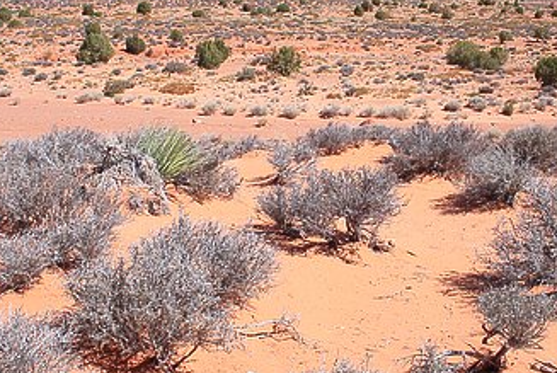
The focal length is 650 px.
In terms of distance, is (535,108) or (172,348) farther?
(535,108)

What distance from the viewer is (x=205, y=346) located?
5144mm

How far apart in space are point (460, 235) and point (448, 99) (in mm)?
12542

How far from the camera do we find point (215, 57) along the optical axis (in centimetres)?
2576

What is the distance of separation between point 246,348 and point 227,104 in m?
13.8

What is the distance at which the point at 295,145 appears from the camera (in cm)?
1156

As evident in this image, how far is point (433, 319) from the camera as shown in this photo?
5683 mm

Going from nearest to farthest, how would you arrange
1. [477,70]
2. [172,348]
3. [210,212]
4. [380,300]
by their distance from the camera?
[172,348] → [380,300] → [210,212] → [477,70]

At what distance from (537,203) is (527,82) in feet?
59.2

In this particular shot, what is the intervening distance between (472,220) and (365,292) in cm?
257

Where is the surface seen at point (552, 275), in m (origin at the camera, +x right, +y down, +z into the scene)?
(2.48, 0.80, 5.76)

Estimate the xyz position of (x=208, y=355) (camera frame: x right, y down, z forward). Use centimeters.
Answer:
(-50, 124, 507)

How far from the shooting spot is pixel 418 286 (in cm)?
639

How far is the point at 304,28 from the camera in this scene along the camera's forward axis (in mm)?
40305

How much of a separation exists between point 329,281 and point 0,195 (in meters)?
3.50

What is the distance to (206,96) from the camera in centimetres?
2030

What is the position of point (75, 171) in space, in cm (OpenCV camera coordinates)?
(-235, -20, 791)

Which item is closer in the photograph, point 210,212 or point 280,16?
point 210,212

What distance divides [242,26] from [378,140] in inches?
1178

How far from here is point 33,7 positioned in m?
50.8

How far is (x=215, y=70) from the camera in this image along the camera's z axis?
25640mm

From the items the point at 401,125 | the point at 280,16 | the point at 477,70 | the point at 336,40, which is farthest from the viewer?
the point at 280,16

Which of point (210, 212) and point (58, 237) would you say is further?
point (210, 212)
